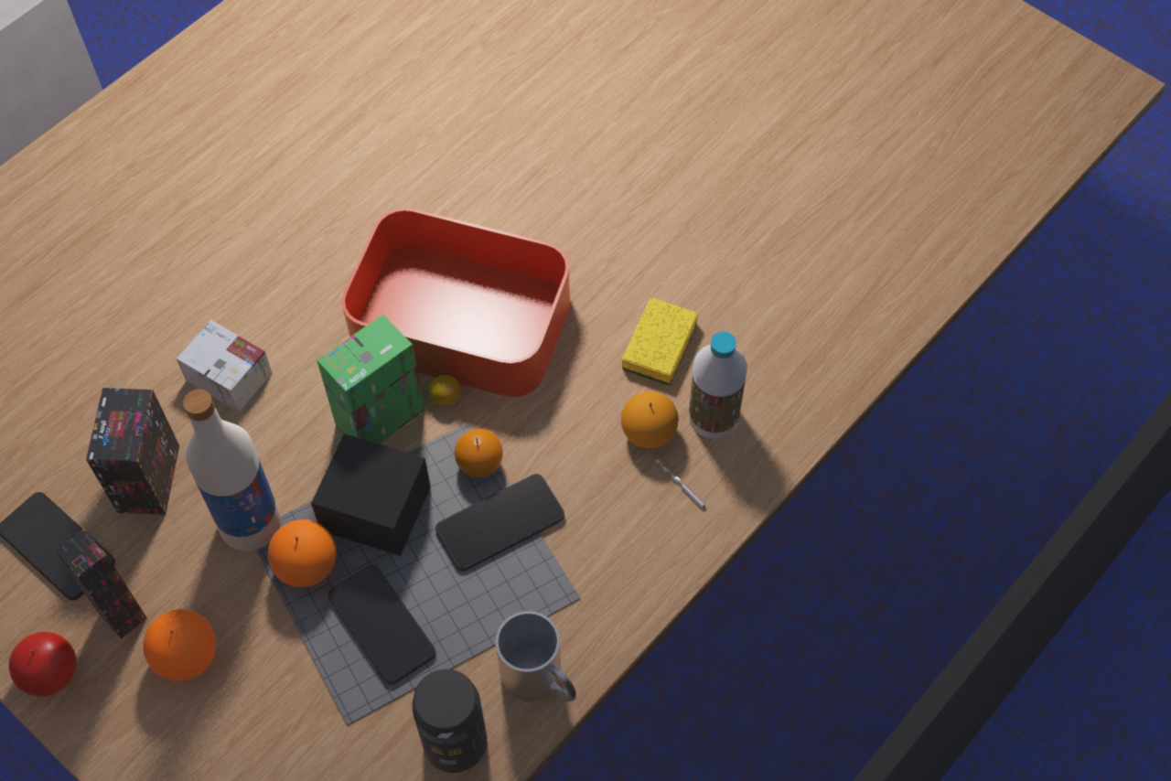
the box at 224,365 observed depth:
2.01 m
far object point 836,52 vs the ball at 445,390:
point 836,52
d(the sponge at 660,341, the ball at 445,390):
0.28 m
